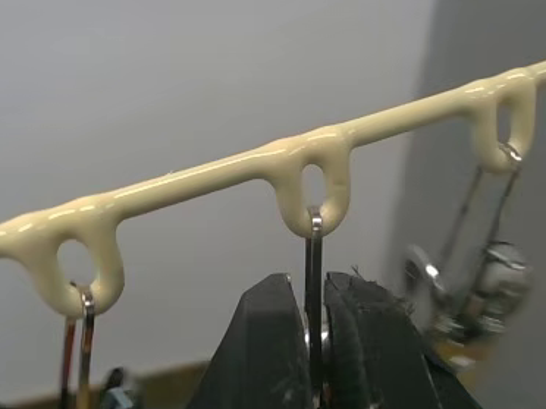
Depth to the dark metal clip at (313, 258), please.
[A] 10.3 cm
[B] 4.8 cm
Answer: [A]
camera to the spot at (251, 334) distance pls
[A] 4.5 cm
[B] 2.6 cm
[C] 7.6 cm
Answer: [C]
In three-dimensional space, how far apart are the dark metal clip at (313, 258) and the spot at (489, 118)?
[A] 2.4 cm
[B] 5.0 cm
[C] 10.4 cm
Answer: [B]
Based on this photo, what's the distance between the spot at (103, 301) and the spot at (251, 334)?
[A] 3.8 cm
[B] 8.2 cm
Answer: [A]
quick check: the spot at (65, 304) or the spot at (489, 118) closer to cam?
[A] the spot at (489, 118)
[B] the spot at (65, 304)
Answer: [B]
